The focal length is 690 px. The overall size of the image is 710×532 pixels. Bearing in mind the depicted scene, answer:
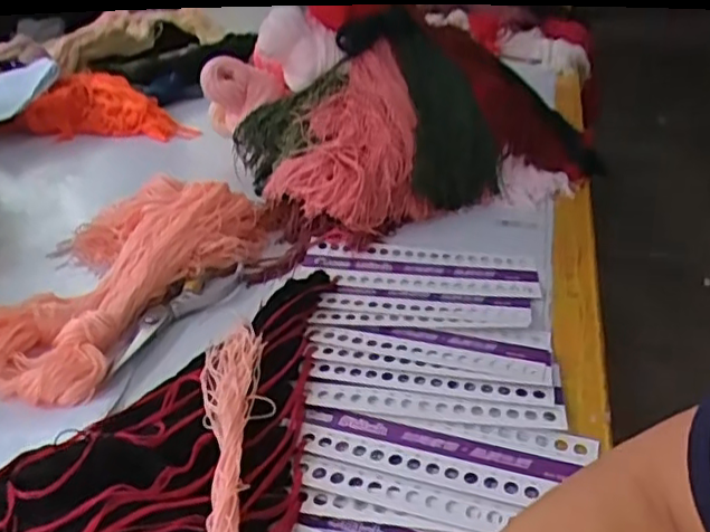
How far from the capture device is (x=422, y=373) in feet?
1.875

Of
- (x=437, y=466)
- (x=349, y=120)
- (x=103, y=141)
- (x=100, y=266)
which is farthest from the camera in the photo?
(x=103, y=141)

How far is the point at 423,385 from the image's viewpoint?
0.560m

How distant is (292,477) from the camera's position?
47.0 centimetres

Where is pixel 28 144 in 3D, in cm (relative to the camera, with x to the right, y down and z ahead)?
(-52.5, -19.5, 110.3)

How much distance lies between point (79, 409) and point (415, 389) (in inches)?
10.46

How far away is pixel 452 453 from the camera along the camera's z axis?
0.494m

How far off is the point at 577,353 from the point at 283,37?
21.35 inches

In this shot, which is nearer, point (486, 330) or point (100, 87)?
point (486, 330)

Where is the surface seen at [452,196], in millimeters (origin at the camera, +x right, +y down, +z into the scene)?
(125, -90, 881)

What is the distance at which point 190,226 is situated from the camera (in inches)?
28.08

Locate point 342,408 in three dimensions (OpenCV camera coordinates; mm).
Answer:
(-10, 112, 538)

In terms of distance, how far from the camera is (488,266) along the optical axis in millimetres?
745

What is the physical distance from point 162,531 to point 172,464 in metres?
0.066

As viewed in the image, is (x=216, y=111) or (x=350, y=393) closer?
(x=350, y=393)

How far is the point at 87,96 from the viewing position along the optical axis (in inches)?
46.58

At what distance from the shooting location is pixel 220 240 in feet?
2.352

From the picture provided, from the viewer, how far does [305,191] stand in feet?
2.640

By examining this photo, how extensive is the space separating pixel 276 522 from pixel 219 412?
96mm

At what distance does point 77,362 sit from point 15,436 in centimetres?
7.5

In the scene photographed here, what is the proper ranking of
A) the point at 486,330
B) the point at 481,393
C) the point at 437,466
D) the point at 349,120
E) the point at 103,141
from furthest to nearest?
the point at 103,141 > the point at 349,120 > the point at 486,330 > the point at 481,393 > the point at 437,466

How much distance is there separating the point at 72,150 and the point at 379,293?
67.4 cm

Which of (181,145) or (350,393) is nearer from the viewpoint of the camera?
(350,393)
